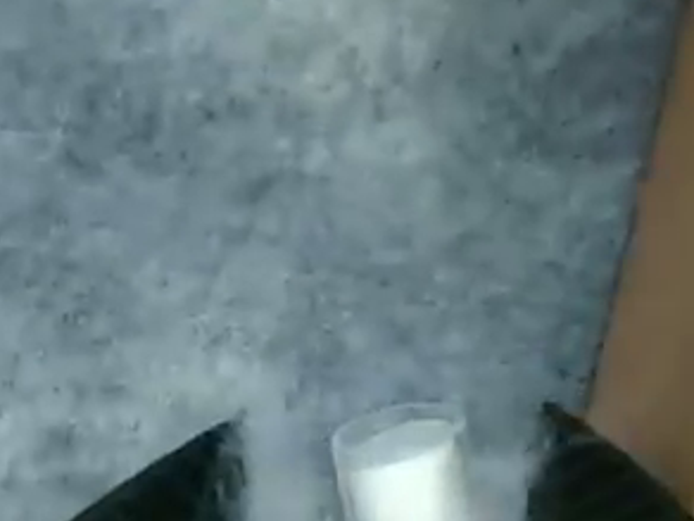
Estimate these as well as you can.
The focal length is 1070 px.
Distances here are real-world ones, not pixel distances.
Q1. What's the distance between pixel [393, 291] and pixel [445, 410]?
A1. about 18mm

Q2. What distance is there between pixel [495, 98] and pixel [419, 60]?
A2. about 11mm

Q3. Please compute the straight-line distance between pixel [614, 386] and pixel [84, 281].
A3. about 69mm

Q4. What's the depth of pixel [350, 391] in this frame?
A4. about 144mm

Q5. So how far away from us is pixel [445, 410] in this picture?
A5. about 145mm

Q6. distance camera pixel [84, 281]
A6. about 139mm

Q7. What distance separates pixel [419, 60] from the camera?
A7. about 137mm

